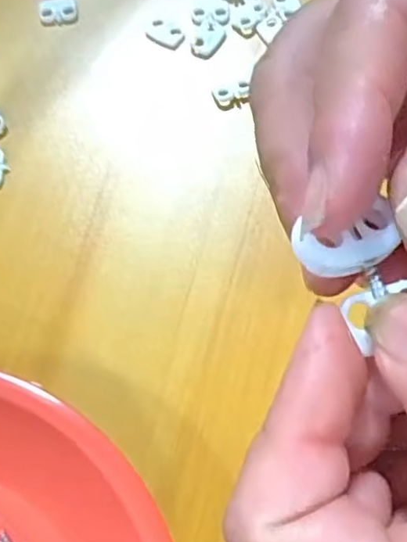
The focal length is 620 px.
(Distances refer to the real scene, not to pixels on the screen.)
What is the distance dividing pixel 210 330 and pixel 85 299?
53 millimetres

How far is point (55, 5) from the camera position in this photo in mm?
312

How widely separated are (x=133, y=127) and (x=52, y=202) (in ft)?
0.162

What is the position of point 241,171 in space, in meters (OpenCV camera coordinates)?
(0.017, -0.043, 0.272)

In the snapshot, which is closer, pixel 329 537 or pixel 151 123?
pixel 329 537

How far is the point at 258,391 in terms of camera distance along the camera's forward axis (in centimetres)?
23.7

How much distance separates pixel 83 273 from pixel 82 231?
0.74 inches

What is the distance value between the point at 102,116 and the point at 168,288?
0.089 meters

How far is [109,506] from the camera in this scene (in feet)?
0.680

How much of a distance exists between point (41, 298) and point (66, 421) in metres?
0.064

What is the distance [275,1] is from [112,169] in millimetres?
115

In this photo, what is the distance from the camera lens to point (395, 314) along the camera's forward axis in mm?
109

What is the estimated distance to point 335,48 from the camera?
114 millimetres

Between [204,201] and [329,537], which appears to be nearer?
[329,537]

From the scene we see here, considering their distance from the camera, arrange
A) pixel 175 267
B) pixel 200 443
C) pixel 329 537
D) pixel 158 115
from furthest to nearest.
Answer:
1. pixel 158 115
2. pixel 175 267
3. pixel 200 443
4. pixel 329 537

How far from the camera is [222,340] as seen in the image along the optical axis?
0.806 ft

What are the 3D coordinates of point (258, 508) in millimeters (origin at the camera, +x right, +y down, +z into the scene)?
(9, 38, 96)

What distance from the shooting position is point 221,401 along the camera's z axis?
236mm

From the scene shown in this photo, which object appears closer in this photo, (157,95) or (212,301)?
(212,301)

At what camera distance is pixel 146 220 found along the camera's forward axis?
268mm

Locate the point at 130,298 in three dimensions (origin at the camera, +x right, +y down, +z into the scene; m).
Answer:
(-0.030, 0.011, 0.256)

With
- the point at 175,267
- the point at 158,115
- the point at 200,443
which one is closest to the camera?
the point at 200,443

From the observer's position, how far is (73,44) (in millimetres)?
305
